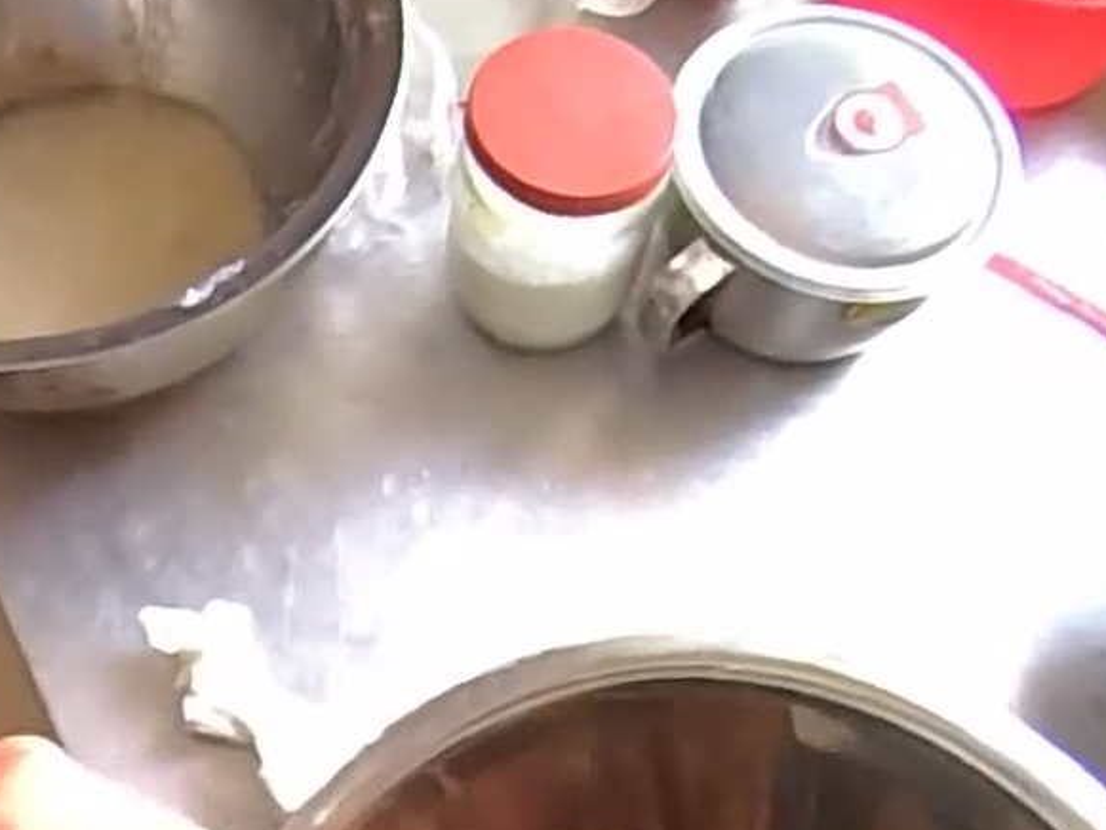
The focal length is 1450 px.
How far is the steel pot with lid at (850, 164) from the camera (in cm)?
65.1
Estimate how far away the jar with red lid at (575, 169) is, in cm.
61.7
